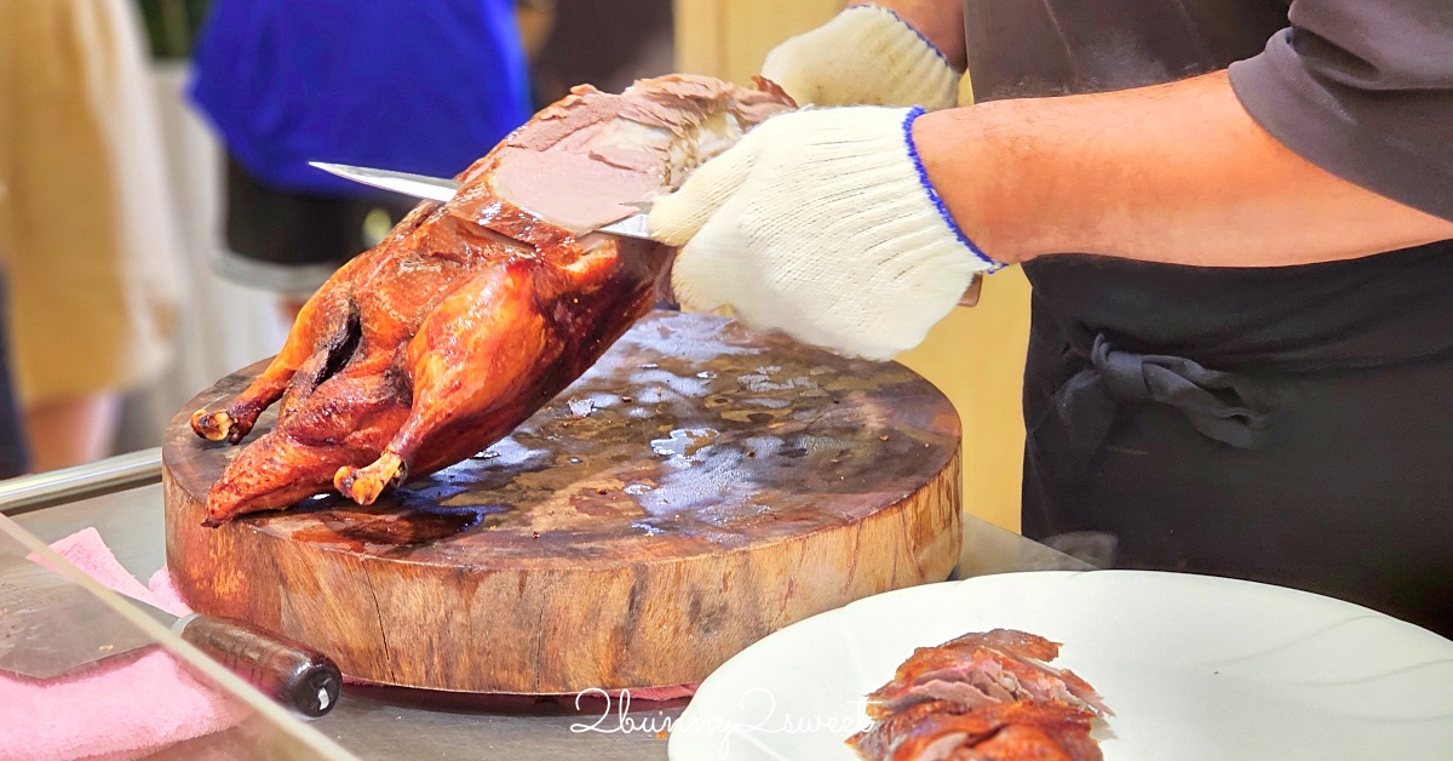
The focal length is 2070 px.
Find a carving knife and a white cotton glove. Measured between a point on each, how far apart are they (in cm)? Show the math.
Carving knife: pixel (448, 190), depth ≈ 103.7 cm
White cotton glove: pixel (820, 232), depth ≈ 93.2 cm
Difference across the image ≈ 18.3 cm
Depth difference = 103.7 − 93.2 = 10.5 cm
Distance = √(difference across the image² + depth difference²) = √(18.3² + 10.5²) = 21.1 cm
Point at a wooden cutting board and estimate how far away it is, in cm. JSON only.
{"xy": [604, 522], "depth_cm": 92.6}
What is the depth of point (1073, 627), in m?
0.892
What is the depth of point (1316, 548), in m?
1.010
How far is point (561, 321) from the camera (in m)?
0.997
